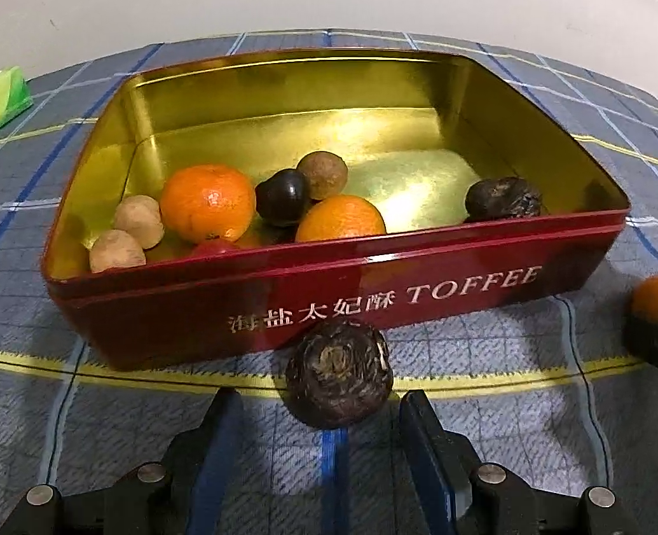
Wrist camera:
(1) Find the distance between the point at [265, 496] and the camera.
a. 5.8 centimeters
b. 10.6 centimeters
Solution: b. 10.6 centimeters
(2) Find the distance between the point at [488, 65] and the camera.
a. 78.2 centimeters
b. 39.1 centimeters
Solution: b. 39.1 centimeters
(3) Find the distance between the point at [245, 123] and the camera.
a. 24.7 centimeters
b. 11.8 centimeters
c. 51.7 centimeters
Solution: a. 24.7 centimeters
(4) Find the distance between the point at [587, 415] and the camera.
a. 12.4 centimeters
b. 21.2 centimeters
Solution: a. 12.4 centimeters
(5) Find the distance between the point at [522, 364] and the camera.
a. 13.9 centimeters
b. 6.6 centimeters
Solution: a. 13.9 centimeters
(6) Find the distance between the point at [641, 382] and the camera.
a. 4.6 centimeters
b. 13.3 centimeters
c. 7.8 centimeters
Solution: b. 13.3 centimeters
